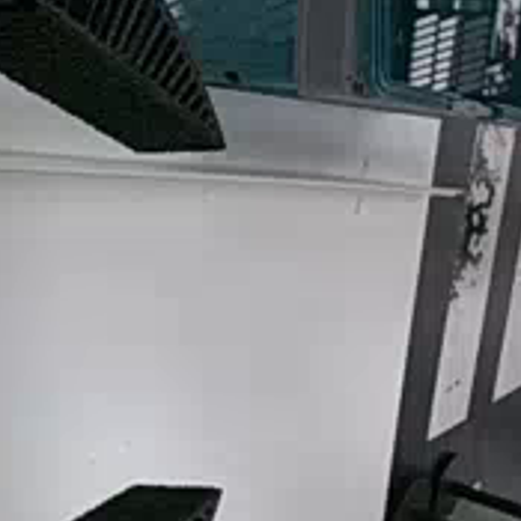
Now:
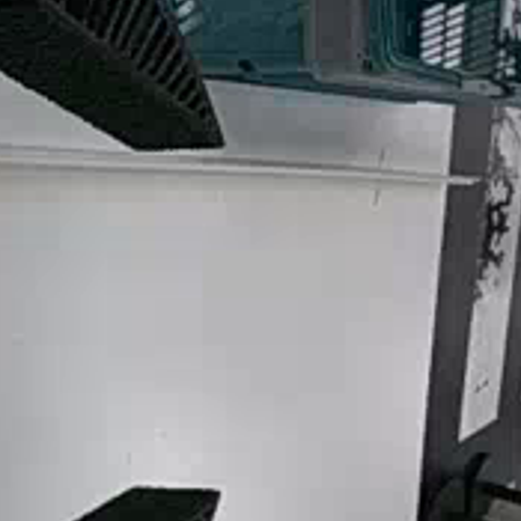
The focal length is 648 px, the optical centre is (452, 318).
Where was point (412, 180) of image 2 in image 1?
[397, 191]
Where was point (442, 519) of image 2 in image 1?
[406, 517]
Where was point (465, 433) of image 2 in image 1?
[434, 432]
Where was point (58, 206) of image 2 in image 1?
[29, 211]
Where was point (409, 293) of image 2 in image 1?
[386, 302]
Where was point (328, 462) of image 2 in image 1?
[296, 471]
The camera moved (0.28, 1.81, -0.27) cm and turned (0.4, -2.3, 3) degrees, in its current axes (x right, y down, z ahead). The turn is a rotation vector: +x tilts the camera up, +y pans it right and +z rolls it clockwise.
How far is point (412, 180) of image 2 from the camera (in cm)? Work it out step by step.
Same point in image 1: (397, 191)
Lens distortion: small
Without the rotation = (397, 191) rotated by (-0.4, 2.3, -3) degrees = (417, 198)
Disparity in y = 198 − 180 = 18 px
Pixels from centre = 198 − 318 = -120 px
Depth = (focal length × move down − pixels from centre × move ahead) / disparity = (648 × 1.81 − (-120) × (-0.27)) / 18 = (1172.88 − 32.4) / 18 = 1140.48 / 18 = 63.4 cm
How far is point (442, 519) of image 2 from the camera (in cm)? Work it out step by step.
Same point in image 1: (406, 517)
Lens distortion: small
Without the rotation = (406, 517) rotated by (-0.4, 2.3, -3) degrees = (443, 523)
Disparity in y = 523 − 519 = 4 px, too small to triangulate
Estimated depth ≈ 268.1 cm
